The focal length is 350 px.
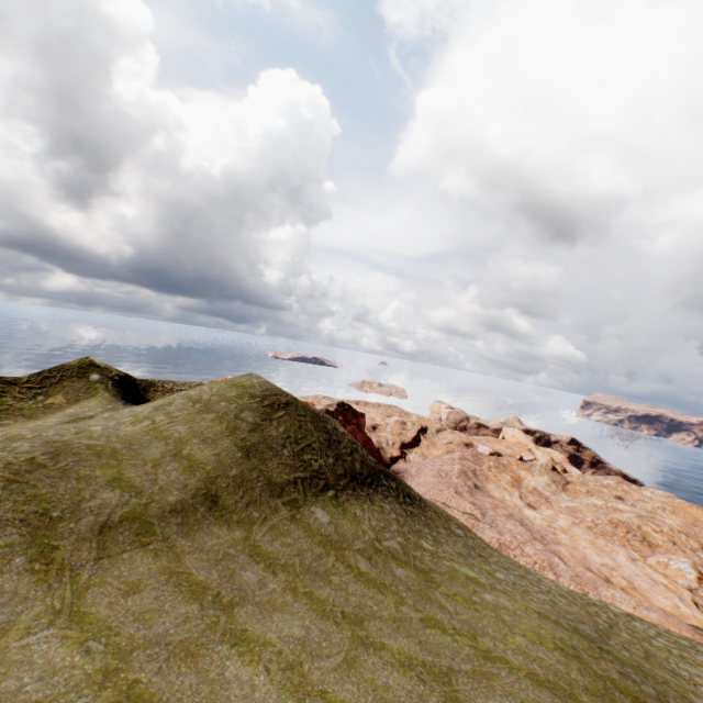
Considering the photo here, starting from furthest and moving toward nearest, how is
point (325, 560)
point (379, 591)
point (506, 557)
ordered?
1. point (506, 557)
2. point (325, 560)
3. point (379, 591)

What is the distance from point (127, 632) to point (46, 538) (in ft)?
15.7

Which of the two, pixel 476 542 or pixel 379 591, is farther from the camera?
pixel 476 542

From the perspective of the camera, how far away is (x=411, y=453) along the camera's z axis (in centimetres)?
5838

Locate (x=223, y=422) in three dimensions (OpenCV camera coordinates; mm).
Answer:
(-7554, 4182, 20750)

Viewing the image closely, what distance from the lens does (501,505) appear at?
36.5m

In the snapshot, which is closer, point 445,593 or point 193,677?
point 193,677

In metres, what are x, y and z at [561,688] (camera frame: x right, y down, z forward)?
(6.51, 10.42, 10.88)

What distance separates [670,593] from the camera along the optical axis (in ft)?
88.2

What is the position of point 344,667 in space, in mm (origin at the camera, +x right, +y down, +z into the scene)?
(-193, 8542, 9508)

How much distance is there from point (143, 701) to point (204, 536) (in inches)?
269

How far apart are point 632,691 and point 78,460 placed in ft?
74.4

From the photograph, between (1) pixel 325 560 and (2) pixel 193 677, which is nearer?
(2) pixel 193 677

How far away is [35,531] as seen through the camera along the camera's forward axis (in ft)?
37.8

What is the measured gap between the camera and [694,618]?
24.7 metres

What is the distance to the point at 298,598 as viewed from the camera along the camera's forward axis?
1223cm

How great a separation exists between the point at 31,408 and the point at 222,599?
30.0 metres

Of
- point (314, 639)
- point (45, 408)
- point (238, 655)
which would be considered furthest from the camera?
point (45, 408)

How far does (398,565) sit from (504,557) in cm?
1439

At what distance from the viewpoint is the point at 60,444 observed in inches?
630

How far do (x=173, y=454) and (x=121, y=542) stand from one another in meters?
5.38

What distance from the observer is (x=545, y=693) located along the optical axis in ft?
33.6

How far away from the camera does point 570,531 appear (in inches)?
1324
